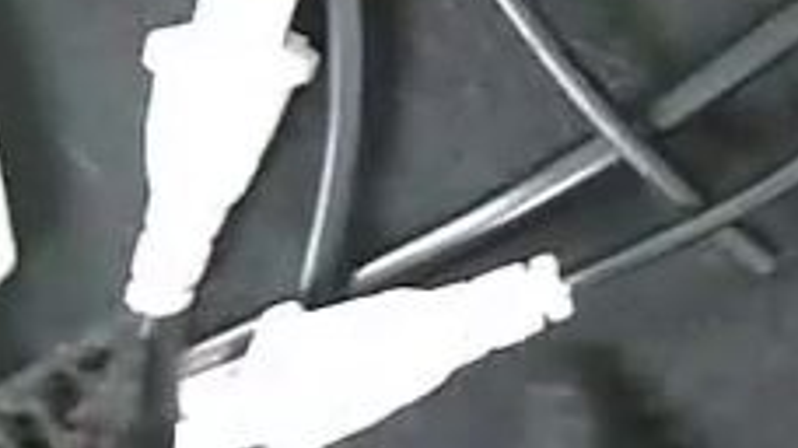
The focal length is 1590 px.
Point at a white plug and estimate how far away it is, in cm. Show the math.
Location: (225, 68)
Edges: (156, 85), (267, 144)
Size in the image = √((267 − 156)² + (144 − 85)²) = 126 px
Physical size ≈ 1.6 cm
Depth = focal length × physical size / size in the image = 1590 × 1.6 / 126 = 20.2 cm
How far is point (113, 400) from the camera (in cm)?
12.0
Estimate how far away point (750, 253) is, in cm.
18.8
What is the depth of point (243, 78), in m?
0.194
